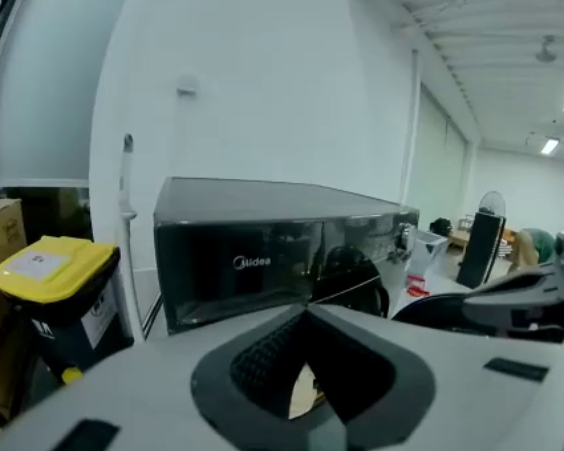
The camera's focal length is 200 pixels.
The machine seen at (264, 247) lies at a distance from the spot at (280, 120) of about 95 cm.
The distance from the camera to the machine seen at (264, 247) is 25 cm.
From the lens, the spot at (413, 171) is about 221 cm away.
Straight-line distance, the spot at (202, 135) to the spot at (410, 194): 254 cm.
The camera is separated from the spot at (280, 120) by 99 cm.
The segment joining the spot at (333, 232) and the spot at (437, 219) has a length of 420 cm.
